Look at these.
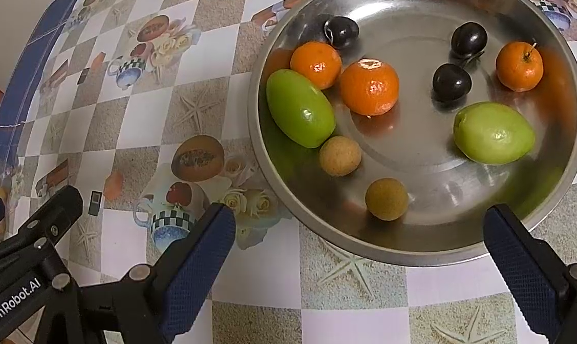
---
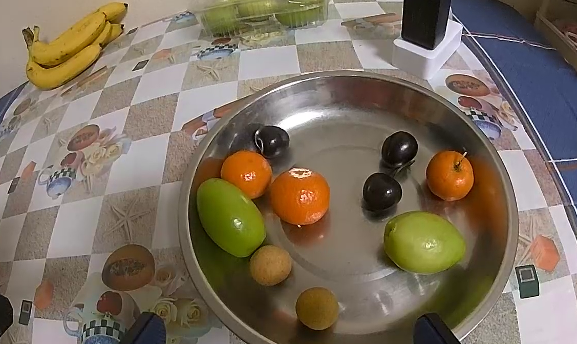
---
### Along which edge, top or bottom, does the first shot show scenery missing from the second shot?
bottom

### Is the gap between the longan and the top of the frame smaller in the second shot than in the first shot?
no

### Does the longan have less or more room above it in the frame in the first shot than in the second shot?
less

